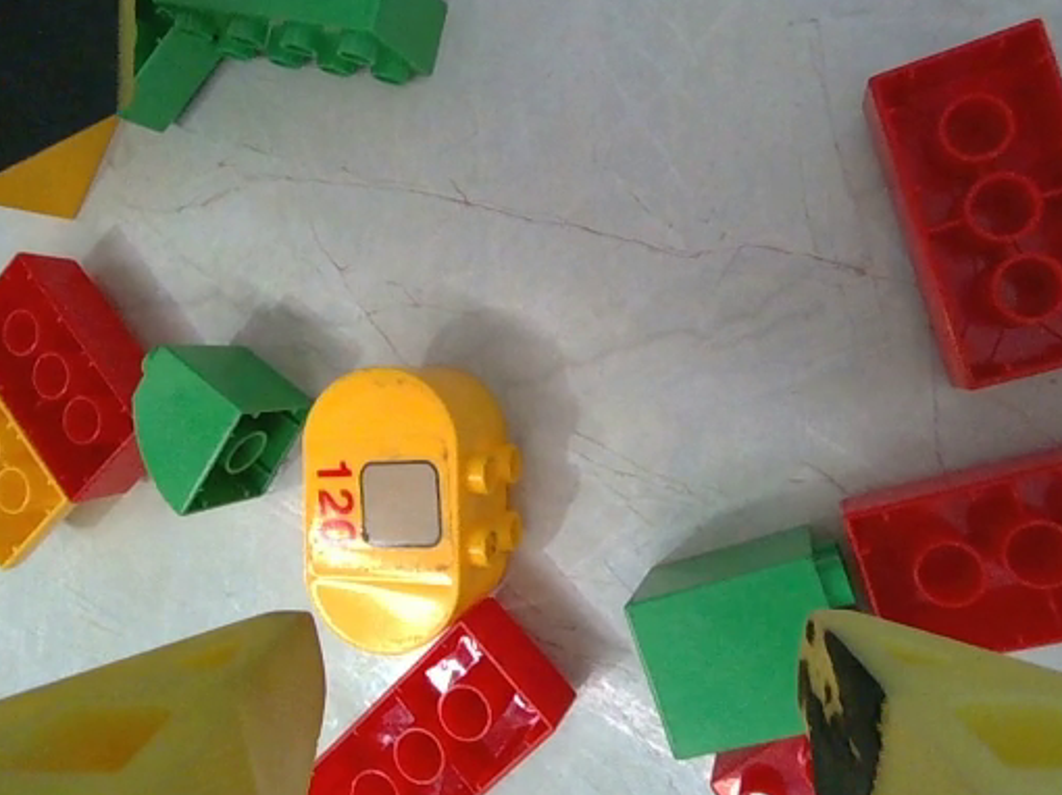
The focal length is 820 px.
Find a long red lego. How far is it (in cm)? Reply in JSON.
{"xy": [1021, 265], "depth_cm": 15.3}
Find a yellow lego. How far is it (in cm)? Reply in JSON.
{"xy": [411, 463], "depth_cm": 17.7}
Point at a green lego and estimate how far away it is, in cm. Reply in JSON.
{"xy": [219, 417], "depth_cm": 19.2}
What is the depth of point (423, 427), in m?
0.177
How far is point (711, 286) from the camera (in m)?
0.190
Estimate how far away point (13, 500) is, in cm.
22.4
